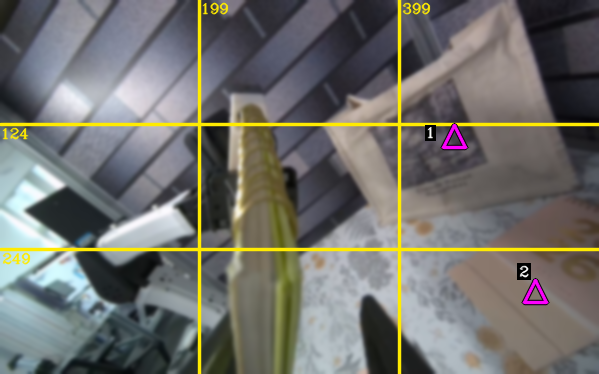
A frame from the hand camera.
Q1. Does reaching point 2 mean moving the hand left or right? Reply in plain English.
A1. In the photo, point 2 is found to the right of the gripper.

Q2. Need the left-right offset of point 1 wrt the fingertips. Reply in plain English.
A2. The side offset from the fingertips to point 1 works out to 28.2 centimetres to the right.

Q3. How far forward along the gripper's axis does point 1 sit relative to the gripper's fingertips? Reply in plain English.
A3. Moving straight along its axis, the tool tip reaches the level of point 1 after 33.3 centimetres.

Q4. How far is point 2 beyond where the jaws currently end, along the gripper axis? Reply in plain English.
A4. Projected onto the approach axis, the distance from the fingertips to point 2 comes to 14.1 centimetres.

